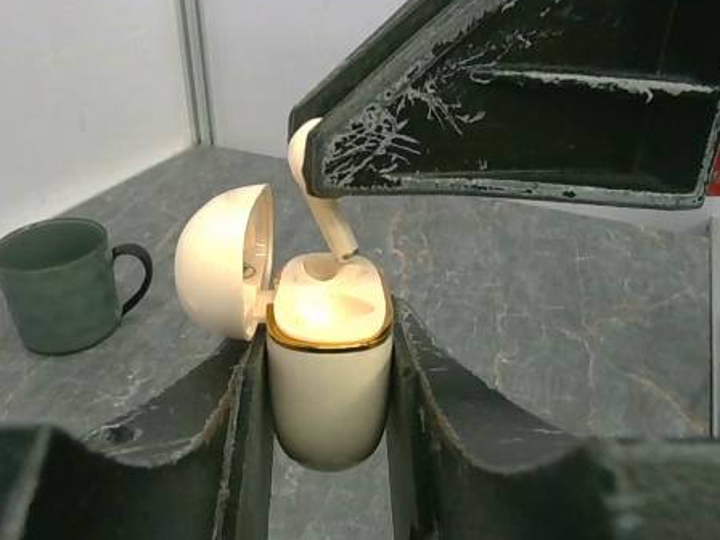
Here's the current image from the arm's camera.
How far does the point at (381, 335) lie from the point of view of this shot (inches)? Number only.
4

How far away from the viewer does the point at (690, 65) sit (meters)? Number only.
0.12

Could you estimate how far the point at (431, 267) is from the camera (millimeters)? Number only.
647

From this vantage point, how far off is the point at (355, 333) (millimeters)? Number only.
105

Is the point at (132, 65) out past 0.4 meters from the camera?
Yes

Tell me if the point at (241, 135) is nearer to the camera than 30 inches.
No

